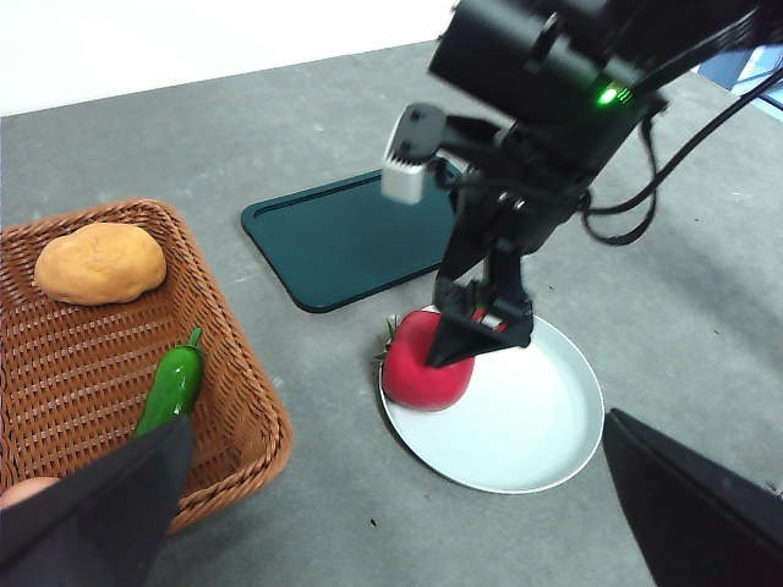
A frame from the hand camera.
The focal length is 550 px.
**Which would survive longer if the image were gradually cropped from the left: the tomato at column 420, row 385 or the green pepper at column 173, row 396?**
the tomato

**Is it false or true that the tomato at column 420, row 385 lies on the side of the green pepper at column 173, row 396 opposite the right?**
false

